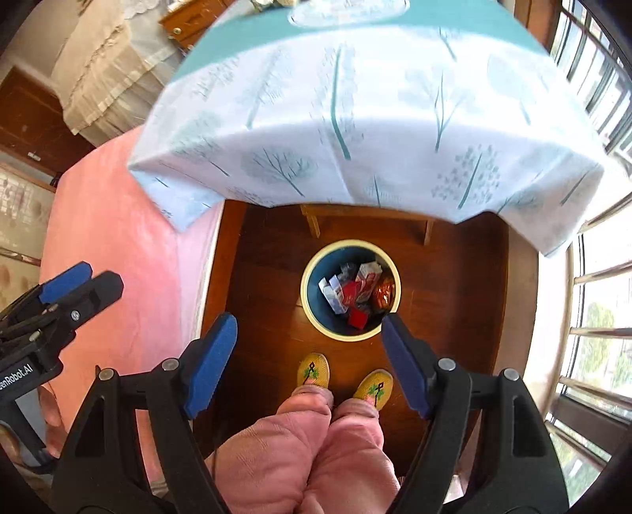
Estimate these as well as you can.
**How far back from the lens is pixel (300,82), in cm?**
21 centimeters

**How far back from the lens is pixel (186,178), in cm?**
34 centimeters

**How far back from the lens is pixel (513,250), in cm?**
55 centimeters

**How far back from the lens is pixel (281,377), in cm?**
81 centimeters

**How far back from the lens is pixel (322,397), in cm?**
62 centimeters

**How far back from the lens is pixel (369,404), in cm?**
62 centimeters

